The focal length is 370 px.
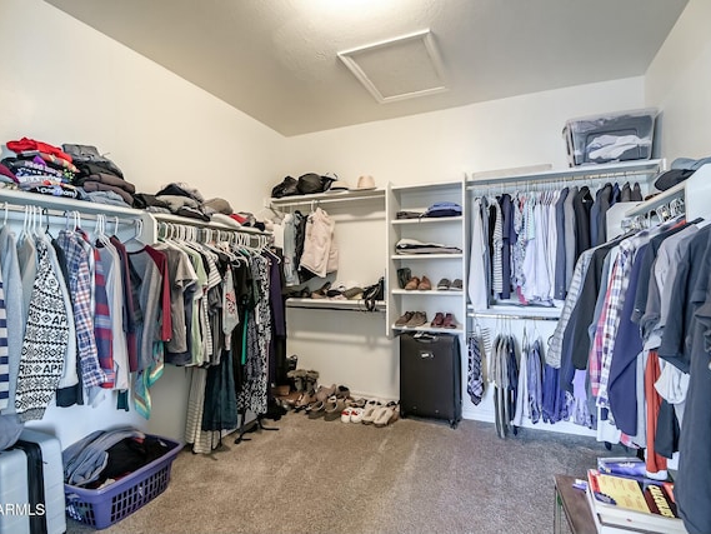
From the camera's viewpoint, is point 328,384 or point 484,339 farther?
point 328,384

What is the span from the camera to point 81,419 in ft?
6.56

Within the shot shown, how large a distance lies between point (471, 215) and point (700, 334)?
233 cm

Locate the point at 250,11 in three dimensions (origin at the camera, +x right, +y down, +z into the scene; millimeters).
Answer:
(-565, -1371, 1963)

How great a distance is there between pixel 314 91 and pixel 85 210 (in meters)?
1.82

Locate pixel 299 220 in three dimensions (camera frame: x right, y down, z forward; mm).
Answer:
(-524, -432, 3401)

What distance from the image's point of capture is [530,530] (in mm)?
1750

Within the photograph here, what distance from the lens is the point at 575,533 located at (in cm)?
108

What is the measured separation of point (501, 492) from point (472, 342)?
1114 mm

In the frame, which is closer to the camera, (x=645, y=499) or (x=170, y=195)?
(x=645, y=499)

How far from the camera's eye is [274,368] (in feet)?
10.0

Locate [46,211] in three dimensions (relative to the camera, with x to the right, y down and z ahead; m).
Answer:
(-1.46, -0.26, 1.72)

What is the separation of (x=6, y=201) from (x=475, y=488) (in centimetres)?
277

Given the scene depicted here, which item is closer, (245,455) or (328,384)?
(245,455)

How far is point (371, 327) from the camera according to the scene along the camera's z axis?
3.49 m

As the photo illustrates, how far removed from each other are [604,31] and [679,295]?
199 centimetres

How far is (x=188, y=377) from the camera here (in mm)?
2635

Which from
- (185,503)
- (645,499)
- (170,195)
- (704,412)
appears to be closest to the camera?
(704,412)

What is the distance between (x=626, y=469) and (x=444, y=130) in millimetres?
2741

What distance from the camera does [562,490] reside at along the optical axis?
128 centimetres

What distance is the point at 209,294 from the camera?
89.2 inches

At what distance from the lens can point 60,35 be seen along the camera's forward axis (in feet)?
6.48

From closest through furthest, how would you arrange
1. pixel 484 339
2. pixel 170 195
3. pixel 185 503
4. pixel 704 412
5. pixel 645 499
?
pixel 704 412, pixel 645 499, pixel 185 503, pixel 170 195, pixel 484 339
